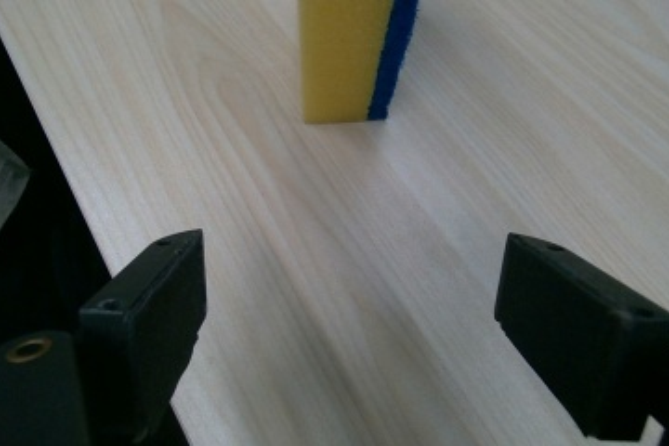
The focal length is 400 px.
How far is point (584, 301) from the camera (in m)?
0.071
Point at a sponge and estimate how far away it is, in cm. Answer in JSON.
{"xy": [354, 30], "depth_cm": 11.7}
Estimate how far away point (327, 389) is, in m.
0.128
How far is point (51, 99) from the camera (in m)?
0.164
